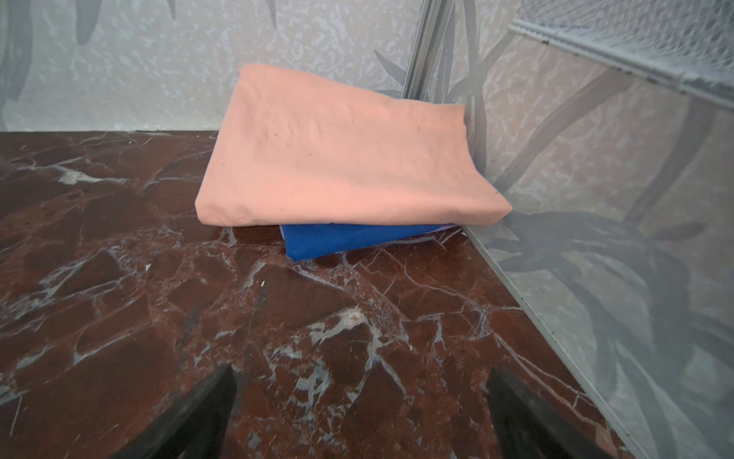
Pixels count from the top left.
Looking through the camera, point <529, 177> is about 315 mm away.
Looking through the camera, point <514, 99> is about 322 mm away.
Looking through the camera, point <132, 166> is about 317 mm away.
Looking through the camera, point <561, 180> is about 281 mm away.
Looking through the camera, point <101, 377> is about 174 mm away.
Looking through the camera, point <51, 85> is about 339 mm away.
